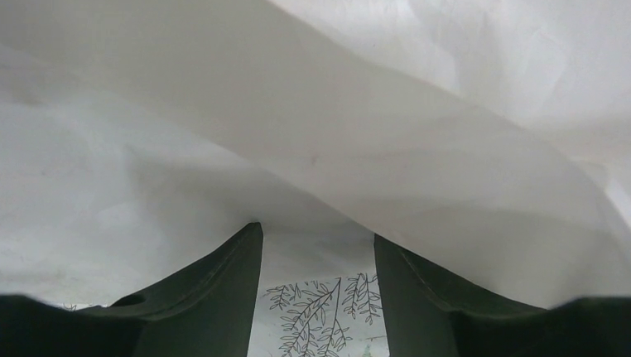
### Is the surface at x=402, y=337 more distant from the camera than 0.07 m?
yep

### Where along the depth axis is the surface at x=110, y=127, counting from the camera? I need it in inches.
about 6.1 in

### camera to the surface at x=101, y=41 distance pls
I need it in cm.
about 14.6 cm

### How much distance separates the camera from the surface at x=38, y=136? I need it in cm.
about 16.1 cm

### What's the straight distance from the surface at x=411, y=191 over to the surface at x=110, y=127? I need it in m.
about 0.131 m

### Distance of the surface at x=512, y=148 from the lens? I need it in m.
about 0.129 m

